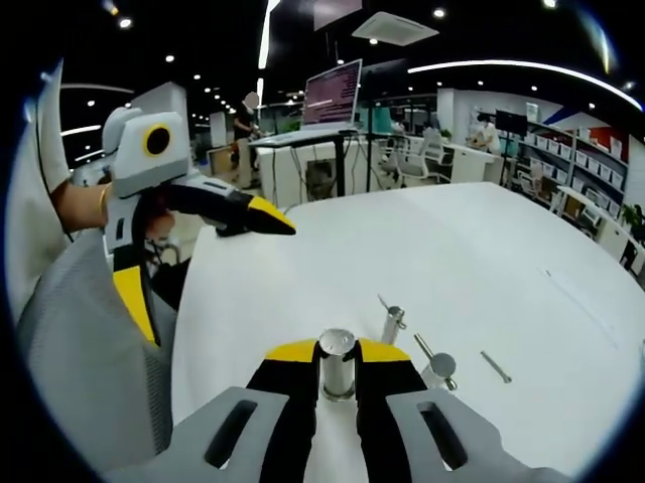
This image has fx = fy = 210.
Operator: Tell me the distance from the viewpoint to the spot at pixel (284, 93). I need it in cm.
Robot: 435.2 centimeters
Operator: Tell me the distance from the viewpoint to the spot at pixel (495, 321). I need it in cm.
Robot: 19.6 centimeters
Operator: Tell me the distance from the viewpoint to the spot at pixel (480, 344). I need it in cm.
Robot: 17.5 centimeters
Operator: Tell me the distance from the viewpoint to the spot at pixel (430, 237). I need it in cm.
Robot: 37.1 centimeters
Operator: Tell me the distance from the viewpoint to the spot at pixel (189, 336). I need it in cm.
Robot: 19.5 centimeters
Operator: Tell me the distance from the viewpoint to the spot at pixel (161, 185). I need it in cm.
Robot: 14.1 centimeters
